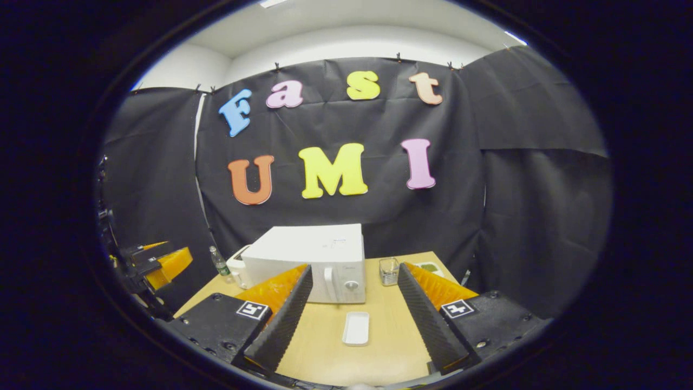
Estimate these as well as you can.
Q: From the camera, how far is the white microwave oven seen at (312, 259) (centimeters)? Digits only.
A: 46.6
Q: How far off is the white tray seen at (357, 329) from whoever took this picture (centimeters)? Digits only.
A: 38.3
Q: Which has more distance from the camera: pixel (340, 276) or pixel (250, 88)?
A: pixel (250, 88)
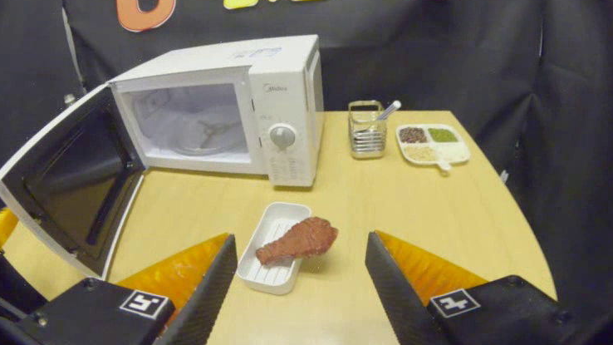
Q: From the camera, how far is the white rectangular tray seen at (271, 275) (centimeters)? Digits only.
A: 33.6
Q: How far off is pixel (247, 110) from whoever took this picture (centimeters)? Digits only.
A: 42.0
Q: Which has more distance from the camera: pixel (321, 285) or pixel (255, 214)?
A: pixel (255, 214)
